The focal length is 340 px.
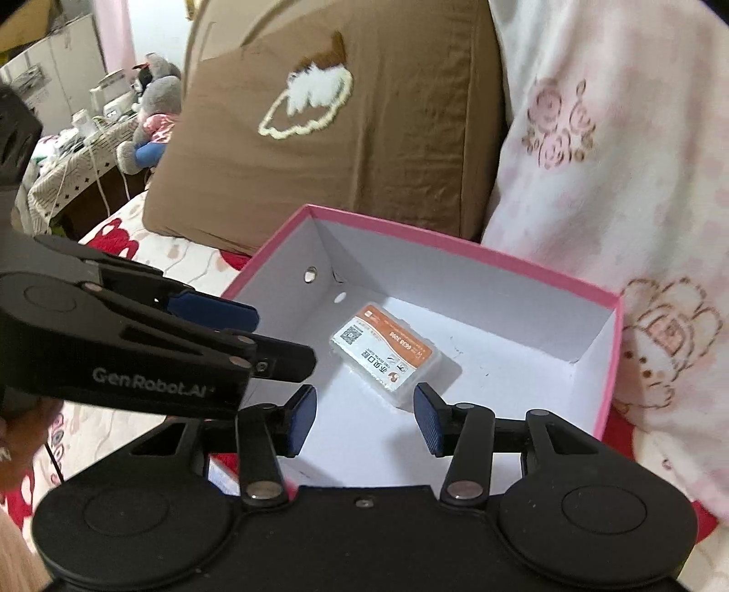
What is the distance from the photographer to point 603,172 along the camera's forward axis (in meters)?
0.169

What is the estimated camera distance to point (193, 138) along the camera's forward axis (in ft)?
1.452

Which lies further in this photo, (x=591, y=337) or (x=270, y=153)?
(x=270, y=153)

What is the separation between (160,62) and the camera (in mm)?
761

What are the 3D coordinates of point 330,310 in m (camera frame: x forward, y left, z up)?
(0.363, 0.038, 0.006)

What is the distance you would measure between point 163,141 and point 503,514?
1.180 m

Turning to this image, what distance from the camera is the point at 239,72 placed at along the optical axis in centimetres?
40.4

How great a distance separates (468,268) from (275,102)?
0.980 feet

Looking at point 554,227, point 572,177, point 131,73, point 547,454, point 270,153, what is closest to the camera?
point 547,454

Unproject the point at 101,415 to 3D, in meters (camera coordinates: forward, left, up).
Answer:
(0.327, 0.340, -0.128)

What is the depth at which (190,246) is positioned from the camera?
49.2cm

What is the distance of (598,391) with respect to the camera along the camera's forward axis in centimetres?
17.6

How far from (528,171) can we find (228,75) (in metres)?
0.487

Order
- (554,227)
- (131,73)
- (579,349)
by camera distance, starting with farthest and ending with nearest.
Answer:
(131,73) → (579,349) → (554,227)

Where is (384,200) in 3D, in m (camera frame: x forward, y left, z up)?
(0.288, -0.016, 0.101)

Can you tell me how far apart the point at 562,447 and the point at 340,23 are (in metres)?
0.388

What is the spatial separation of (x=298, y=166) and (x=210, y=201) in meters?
0.179

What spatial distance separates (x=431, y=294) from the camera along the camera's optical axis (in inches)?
12.42

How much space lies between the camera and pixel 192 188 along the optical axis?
44.3 centimetres

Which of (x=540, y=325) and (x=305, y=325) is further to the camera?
(x=305, y=325)

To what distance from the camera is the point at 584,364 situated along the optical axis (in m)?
0.245

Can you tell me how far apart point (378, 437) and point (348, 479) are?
0.147ft

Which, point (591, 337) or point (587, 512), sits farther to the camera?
point (591, 337)
